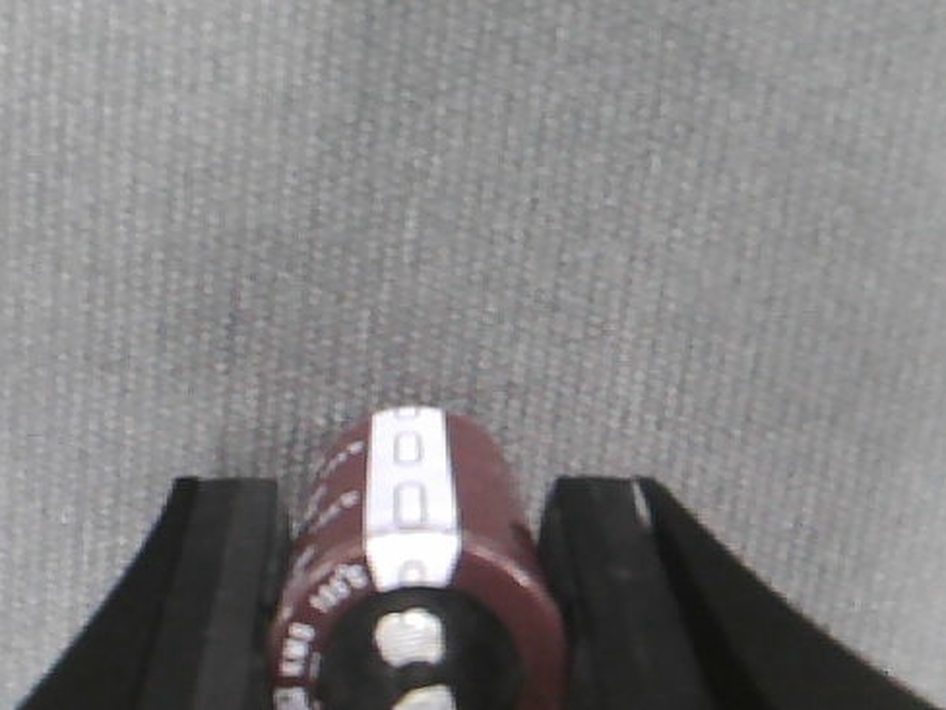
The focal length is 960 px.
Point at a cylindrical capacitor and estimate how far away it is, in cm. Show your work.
Location: (417, 631)
Endpoints: (282, 597), (551, 597)
Apparent span = 551 − 282 = 269 px
Physical span ≈ 2.5 cm
Distance = focal length × physical span ÷ apparent span = 960 × 2.5 ÷ 269 = 8.9 cm
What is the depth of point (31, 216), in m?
0.124
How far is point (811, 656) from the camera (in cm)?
7.7
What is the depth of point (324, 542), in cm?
9.2
